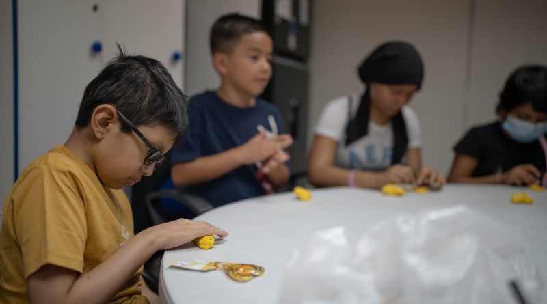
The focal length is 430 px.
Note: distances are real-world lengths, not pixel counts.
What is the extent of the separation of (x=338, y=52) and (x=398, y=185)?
1.88 metres

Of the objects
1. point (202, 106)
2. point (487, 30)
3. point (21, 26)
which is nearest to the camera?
point (21, 26)

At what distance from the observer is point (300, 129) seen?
293 cm

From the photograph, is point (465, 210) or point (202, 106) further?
point (202, 106)

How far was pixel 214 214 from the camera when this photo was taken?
993 millimetres

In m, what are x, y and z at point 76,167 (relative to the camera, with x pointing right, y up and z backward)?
(-0.32, -0.02, -0.69)

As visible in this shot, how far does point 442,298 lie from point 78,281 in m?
0.48

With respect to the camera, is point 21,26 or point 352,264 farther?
point 21,26

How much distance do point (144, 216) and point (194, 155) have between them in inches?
10.1

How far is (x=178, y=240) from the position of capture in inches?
27.5

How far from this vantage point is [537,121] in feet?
5.32

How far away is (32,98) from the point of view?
0.99 meters

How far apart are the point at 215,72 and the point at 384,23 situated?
1387 mm

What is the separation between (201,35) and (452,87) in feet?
5.54

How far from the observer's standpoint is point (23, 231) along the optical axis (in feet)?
1.98

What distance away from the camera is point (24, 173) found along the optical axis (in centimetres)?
65

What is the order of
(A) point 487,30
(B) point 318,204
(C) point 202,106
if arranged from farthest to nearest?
(A) point 487,30 → (C) point 202,106 → (B) point 318,204

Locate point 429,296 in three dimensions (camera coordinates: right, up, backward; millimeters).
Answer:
(154, -144, -423)

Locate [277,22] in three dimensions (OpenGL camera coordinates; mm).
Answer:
(26, 758, -2490)

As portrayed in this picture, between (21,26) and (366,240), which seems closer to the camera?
(366,240)

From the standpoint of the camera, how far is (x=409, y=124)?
1802 mm

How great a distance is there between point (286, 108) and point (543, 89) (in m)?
1.40

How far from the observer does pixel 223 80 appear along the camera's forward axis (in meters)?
1.53
